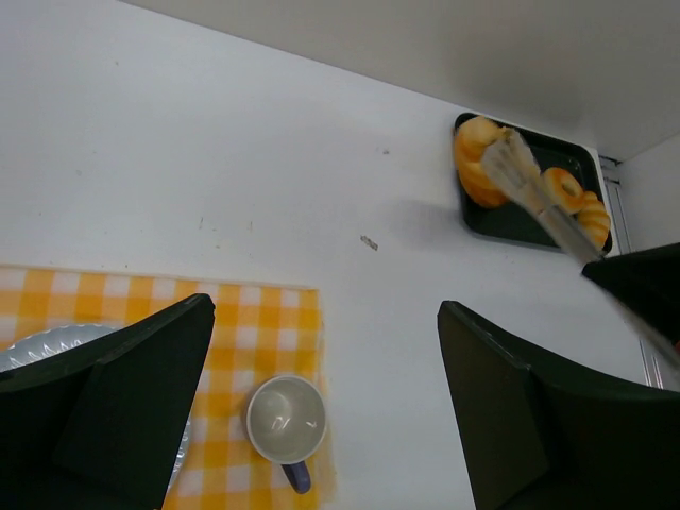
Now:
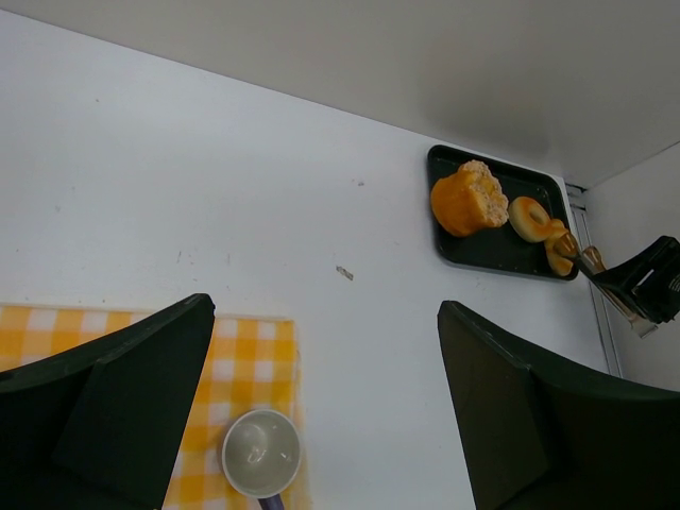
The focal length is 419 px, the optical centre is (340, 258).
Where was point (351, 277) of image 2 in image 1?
[375, 247]
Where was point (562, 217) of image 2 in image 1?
[595, 189]
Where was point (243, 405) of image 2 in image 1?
[267, 372]
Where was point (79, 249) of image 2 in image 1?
[101, 213]
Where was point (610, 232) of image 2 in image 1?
[646, 206]
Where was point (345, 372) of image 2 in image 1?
[370, 343]
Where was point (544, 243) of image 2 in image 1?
[577, 216]
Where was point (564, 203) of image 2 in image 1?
[598, 175]
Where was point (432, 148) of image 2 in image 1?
[460, 116]
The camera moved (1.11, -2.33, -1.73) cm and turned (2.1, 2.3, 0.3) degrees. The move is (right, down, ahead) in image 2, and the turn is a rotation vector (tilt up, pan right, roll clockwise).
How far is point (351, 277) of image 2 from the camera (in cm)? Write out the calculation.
Same point in image 1: (375, 247)
Lens distortion: small
With the camera's turn undone = (375, 247) rotated by (-2.1, -2.3, -0.3) degrees = (358, 262)
Parallax in y = 262 − 277 = -15 px
Pixels from centre = 262 − 258 = 4 px
Depth = (focal length × move down − pixels from centre × move ahead) ÷ parallax = (419 × (-2.33) − 4 × (-1.73)) ÷ (-15) = (-976.27 − (-6.92)) ÷ (-15) = -969.35 ÷ (-15) = 64.6 cm
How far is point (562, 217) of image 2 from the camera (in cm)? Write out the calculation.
Same point in image 1: (595, 189)
Lens distortion: small
With the camera's turn undone = (595, 189) rotated by (-2.1, -2.3, -0.3) degrees = (571, 205)
Parallax in y = 205 − 217 = -12 px
Pixels from centre = 205 − 258 = -53 px
Depth = (focal length × move down − pixels from centre × move ahead) ÷ parallax = (419 × (-2.33) − (-53) × (-1.73)) ÷ (-12) = (-976.27 − 91.69) ÷ (-12) = -1067.96 ÷ (-12) = 89.0 cm
